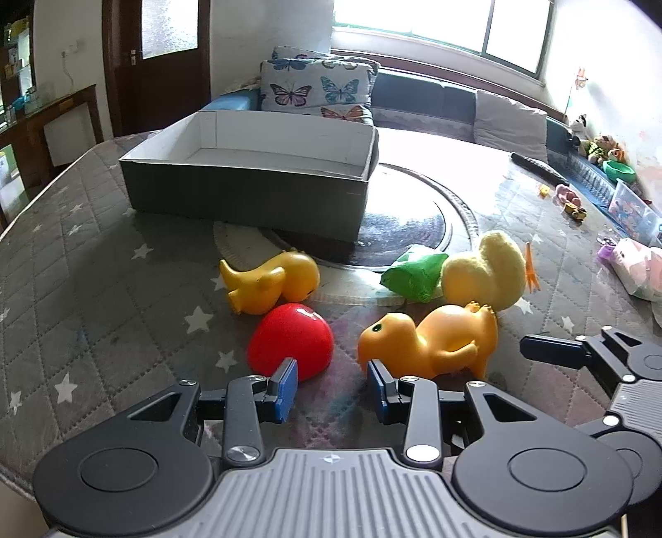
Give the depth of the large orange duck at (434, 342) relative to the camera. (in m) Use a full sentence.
As far as I can tell, the large orange duck at (434, 342) is 0.179 m from the camera.
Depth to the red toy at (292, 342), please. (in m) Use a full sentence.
Measured from the camera, the red toy at (292, 342) is 0.189 m away.
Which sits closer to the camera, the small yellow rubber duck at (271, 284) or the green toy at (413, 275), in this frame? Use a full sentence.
From the camera's viewpoint, the closer of the small yellow rubber duck at (271, 284) and the green toy at (413, 275) is the small yellow rubber duck.
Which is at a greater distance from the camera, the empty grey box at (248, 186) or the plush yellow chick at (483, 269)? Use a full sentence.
Of the two, the empty grey box at (248, 186) and the plush yellow chick at (483, 269), the farther is the empty grey box.
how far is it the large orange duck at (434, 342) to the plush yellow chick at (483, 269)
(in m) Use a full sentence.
The straight-line distance between the large orange duck at (434, 342) and the plush yellow chick at (483, 269) is 0.084 m.
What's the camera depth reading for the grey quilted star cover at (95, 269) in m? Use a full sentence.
In camera coordinates, the grey quilted star cover at (95, 269) has a depth of 0.247 m.
